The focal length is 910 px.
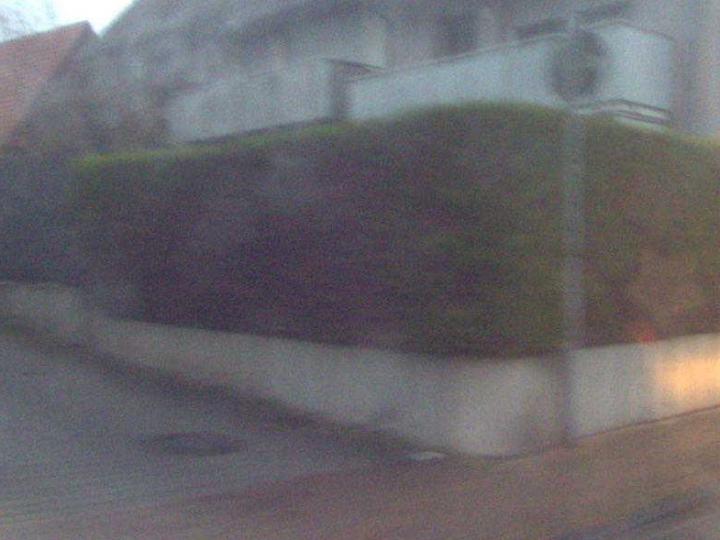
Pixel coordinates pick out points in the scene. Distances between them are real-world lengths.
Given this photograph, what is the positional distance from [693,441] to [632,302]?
1296 millimetres

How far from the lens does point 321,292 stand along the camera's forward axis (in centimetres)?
874

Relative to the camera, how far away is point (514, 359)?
7598 millimetres

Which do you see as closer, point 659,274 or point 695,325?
point 659,274

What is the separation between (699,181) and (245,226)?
455cm

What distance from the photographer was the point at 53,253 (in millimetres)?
12723

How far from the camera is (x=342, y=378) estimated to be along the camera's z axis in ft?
28.5

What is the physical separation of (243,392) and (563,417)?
130 inches

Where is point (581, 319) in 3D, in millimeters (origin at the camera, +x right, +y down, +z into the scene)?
(1856, 406, 7931)

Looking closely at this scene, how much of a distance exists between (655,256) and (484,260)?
2.21 metres

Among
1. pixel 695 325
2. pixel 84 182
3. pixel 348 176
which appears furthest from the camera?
pixel 84 182

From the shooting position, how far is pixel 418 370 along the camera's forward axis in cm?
799

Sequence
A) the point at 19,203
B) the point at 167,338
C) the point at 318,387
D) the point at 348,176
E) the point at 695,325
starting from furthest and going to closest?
the point at 19,203
the point at 167,338
the point at 695,325
the point at 318,387
the point at 348,176

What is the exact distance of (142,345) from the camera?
441 inches

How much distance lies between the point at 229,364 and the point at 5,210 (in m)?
6.04

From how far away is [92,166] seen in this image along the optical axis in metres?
11.5

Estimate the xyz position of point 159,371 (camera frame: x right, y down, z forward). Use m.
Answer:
(-2.33, 1.13, 10.37)

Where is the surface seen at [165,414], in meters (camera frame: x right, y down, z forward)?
(-1.79, 1.27, 8.19)

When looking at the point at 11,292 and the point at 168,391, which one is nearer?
the point at 168,391

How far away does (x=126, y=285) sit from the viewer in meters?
11.2

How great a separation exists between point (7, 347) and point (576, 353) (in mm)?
7183

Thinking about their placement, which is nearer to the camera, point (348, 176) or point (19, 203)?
point (348, 176)

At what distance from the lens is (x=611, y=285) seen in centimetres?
837
